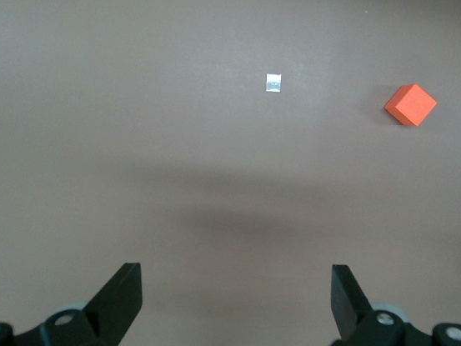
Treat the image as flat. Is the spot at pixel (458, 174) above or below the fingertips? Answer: above
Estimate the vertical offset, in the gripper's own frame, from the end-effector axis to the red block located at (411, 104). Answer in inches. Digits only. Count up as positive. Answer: 4.0
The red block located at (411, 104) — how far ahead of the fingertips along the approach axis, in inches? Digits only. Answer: 14.0
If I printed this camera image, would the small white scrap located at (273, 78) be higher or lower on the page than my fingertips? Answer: higher
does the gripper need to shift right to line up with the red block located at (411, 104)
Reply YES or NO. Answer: YES
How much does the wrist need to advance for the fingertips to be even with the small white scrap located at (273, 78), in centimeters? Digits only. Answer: 40.2
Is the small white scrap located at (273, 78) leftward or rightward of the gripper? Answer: right
